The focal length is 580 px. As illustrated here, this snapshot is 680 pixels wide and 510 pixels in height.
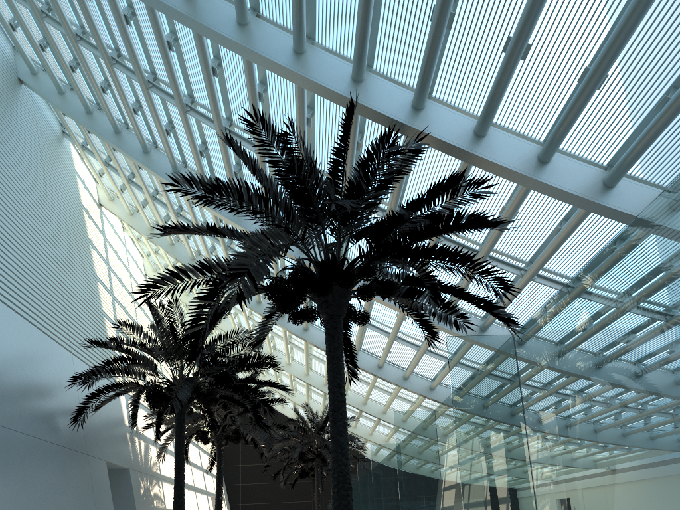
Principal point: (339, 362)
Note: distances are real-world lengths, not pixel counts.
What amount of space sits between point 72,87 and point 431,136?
11.7 m

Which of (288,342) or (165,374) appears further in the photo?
(165,374)

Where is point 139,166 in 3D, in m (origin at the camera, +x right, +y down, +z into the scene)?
(-5.14, -5.05, 14.88)

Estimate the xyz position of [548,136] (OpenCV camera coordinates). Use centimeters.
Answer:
(293, -317, 812)

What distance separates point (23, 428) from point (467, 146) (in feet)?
29.3

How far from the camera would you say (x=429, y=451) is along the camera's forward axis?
6881mm

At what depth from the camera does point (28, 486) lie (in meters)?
10.1

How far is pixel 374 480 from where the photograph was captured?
9554 millimetres

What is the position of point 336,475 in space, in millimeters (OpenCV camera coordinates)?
(-46, 1405, 7240)

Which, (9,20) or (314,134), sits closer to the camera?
(314,134)

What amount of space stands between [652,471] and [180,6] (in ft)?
29.6

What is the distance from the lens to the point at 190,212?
16.5 metres

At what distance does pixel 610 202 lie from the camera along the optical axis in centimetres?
794

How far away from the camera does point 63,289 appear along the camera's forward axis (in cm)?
1460

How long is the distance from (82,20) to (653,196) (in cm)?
1141

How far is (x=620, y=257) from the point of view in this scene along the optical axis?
2.82m

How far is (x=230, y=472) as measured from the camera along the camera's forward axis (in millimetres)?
36974

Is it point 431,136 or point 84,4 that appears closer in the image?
point 431,136

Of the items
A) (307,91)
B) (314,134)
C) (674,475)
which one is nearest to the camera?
(674,475)

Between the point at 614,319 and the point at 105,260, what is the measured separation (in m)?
19.7

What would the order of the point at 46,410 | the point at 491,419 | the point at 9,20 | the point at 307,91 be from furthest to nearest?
1. the point at 9,20
2. the point at 46,410
3. the point at 307,91
4. the point at 491,419

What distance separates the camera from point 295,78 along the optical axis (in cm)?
841

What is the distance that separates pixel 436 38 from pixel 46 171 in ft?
41.4
